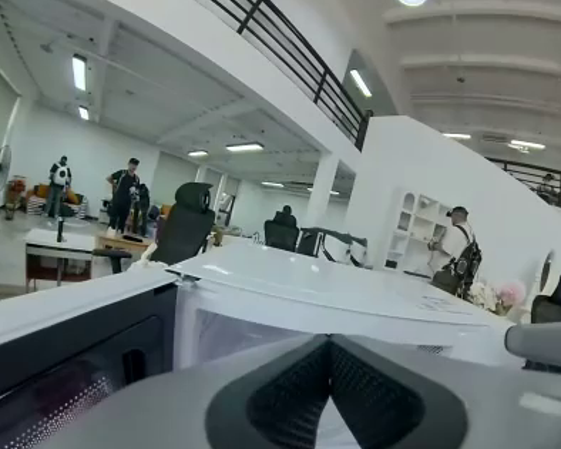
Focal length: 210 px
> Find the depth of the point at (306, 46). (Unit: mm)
2457 millimetres
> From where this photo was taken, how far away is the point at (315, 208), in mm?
3288 millimetres
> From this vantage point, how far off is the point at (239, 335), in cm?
18.5 centimetres
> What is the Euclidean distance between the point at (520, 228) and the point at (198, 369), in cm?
344.3 centimetres
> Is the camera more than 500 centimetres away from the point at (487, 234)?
no
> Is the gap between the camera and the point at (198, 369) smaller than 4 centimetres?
no
